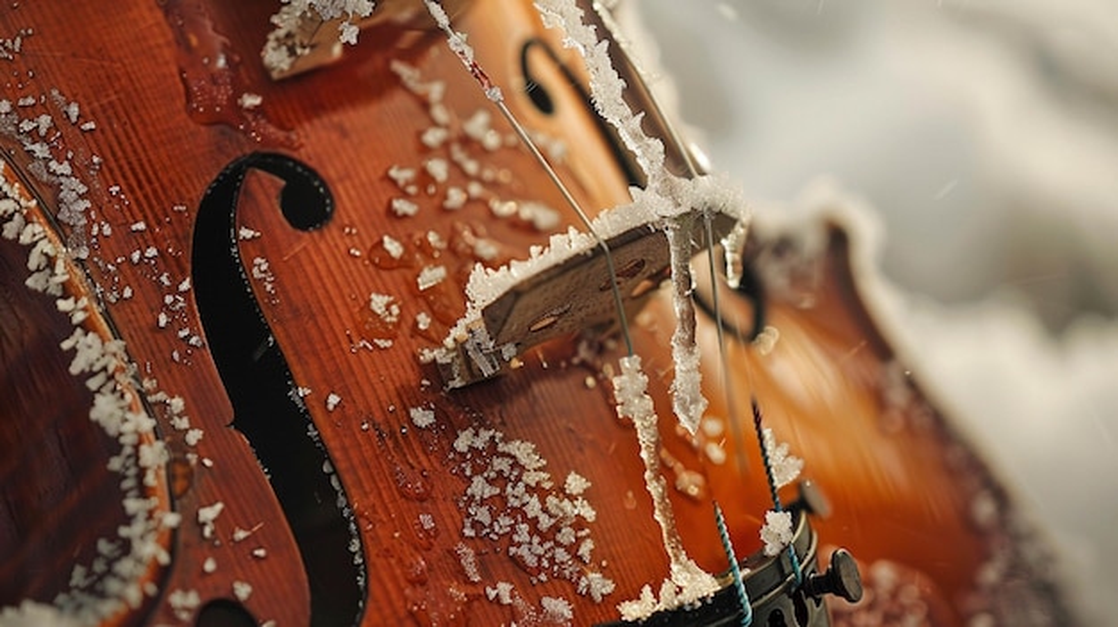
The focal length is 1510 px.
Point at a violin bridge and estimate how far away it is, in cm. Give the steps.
Location: (563, 300)
Opposite edges: (442, 368), (724, 215)
Span in pixels = sqrt((724 - 442)^2 + (368 - 215)^2) = 321 px
True span ≈ 3.9 cm
Distance = focal length * true span / span in pixels = 1510 * 3.9 / 321 = 18.3 cm
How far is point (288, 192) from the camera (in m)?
0.193
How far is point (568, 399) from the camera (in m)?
0.194
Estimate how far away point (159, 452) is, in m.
0.172
